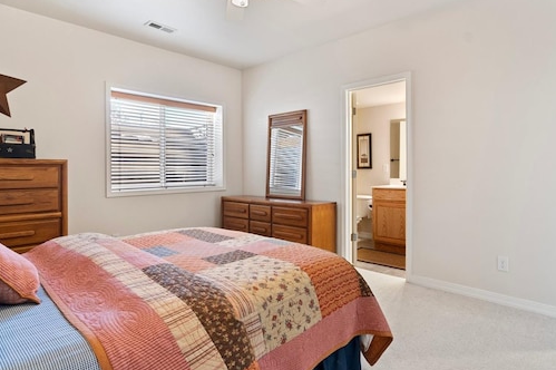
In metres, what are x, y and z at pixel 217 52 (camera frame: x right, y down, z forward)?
(-0.74, -1.66, 4.22)

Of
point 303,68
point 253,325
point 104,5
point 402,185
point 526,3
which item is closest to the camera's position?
point 253,325

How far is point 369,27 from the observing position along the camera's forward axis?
11.1 feet

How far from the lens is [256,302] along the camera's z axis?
51.9 inches

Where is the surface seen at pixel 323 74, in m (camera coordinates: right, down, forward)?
(0.55, -1.31, 3.91)

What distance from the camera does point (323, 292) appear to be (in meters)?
1.58

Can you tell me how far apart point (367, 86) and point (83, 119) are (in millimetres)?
2973

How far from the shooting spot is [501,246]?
269cm

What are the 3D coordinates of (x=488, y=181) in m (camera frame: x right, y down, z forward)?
(1.78, -0.03, 2.73)

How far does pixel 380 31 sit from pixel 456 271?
2.45 m

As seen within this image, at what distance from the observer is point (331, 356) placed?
1.64 meters

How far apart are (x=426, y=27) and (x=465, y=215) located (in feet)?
5.83

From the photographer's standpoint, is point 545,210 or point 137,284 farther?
point 545,210

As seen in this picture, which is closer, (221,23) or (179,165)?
(221,23)

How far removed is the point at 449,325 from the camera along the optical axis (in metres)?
2.36

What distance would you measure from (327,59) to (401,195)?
6.77 ft

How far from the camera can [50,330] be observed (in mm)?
1060

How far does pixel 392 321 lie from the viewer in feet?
8.09

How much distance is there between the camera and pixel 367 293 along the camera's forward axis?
1.76m

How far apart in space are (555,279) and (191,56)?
441cm

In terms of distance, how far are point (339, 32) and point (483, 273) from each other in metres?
2.73

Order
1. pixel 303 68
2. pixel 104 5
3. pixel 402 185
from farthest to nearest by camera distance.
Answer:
pixel 402 185 > pixel 303 68 > pixel 104 5

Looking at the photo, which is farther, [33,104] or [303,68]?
[303,68]
